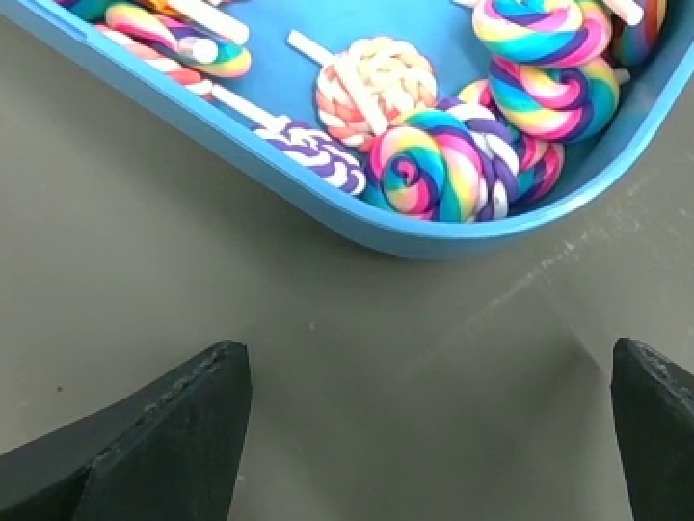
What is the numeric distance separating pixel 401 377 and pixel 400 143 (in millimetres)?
57

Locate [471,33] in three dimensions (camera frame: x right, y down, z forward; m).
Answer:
(0.032, -0.058, 0.192)

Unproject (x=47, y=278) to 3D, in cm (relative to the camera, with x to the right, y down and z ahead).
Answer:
(-7.2, 0.4, 18.9)

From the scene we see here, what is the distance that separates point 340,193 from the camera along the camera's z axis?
139mm

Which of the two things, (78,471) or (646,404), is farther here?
(646,404)

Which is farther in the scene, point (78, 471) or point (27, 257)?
point (27, 257)

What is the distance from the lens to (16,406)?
183 mm

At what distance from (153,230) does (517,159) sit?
90 millimetres

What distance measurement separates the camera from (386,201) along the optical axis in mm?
178

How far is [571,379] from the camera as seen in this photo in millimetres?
183

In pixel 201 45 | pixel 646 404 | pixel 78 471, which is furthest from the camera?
pixel 201 45

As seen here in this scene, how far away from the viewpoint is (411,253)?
16.2 centimetres

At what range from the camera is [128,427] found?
102 mm

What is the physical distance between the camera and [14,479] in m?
0.084

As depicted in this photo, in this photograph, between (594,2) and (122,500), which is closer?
(122,500)

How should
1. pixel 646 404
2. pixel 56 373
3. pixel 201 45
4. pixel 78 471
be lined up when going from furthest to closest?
pixel 56 373, pixel 201 45, pixel 646 404, pixel 78 471

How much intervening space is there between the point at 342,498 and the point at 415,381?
0.033 m

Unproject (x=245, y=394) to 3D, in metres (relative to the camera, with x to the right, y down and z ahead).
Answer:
(-0.020, 0.026, 0.151)

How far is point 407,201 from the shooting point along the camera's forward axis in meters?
0.174

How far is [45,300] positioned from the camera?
0.617 feet

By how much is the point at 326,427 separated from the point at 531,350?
0.176 ft

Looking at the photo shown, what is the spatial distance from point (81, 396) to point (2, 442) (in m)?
0.020

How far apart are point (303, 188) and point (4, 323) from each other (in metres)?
0.091
